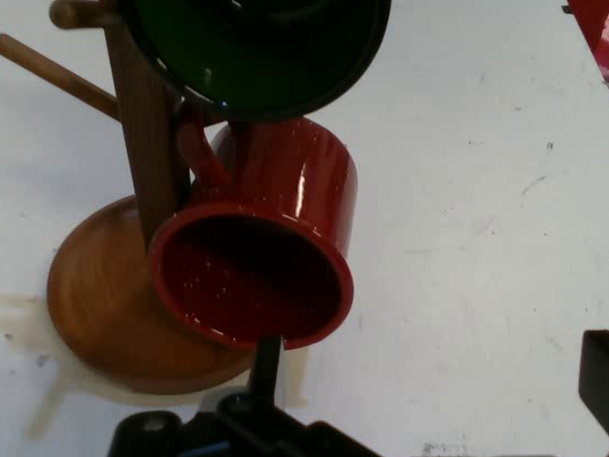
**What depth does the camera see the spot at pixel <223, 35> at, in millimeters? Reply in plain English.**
Along the camera's viewing axis, the spot at pixel <223, 35> is 280 mm out.

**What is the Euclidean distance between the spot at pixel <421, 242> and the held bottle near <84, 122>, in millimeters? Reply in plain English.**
I can't spot any held bottle.

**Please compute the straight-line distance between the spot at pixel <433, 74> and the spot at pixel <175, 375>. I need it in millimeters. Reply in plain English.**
The spot at pixel <175, 375> lies at a distance from the spot at pixel <433, 74> of about 369 mm.

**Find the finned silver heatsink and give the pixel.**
I'd need a view that shows the finned silver heatsink, and this one doesn't.

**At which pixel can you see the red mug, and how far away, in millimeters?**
<262, 247>, 392 mm

